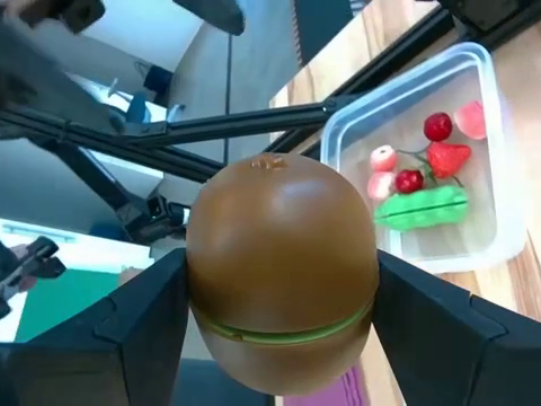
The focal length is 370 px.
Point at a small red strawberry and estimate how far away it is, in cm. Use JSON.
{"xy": [448, 156], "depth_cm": 30.5}
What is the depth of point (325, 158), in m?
0.378
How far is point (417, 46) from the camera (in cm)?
37.2
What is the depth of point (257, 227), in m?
0.080
